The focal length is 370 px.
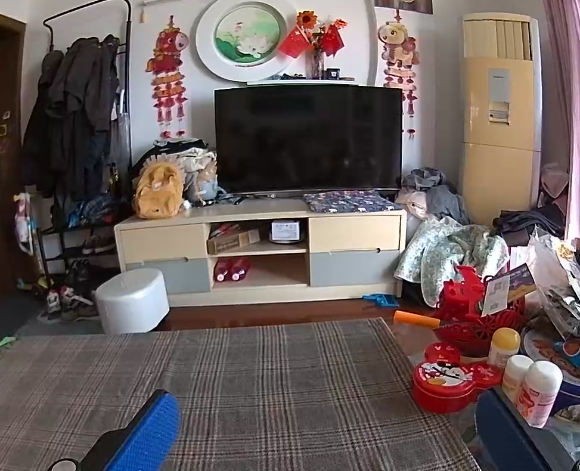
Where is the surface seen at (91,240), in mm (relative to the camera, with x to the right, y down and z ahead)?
(-1271, -9, 2110)

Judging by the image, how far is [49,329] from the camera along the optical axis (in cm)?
163.1

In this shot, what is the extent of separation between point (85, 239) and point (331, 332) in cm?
201.1

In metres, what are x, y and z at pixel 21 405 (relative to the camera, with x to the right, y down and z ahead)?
(-0.538, 0.298, 0.516)

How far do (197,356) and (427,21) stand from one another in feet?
7.912

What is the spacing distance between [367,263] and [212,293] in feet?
2.663

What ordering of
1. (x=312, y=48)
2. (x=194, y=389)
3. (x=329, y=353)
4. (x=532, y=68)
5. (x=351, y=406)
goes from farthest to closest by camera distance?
1. (x=312, y=48)
2. (x=532, y=68)
3. (x=329, y=353)
4. (x=194, y=389)
5. (x=351, y=406)

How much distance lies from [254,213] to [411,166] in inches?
43.04

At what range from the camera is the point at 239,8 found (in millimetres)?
2009

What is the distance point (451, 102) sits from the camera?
7.100 ft

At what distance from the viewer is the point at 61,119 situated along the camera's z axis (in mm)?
1691

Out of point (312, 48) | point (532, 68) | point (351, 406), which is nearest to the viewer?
point (351, 406)

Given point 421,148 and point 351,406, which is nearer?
point 351,406

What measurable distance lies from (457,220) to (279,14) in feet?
5.452

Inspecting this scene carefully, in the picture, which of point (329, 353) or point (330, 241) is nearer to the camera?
point (329, 353)

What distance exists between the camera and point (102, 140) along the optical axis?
180.5 cm

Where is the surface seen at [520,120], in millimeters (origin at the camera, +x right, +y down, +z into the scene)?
(1235, -689, 1668)

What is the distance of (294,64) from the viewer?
210.5 cm

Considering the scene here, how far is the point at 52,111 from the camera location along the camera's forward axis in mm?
1656

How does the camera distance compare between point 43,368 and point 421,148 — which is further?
point 421,148

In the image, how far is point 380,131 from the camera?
6.857ft

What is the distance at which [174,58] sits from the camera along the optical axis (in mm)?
2070

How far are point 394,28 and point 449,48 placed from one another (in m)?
0.393
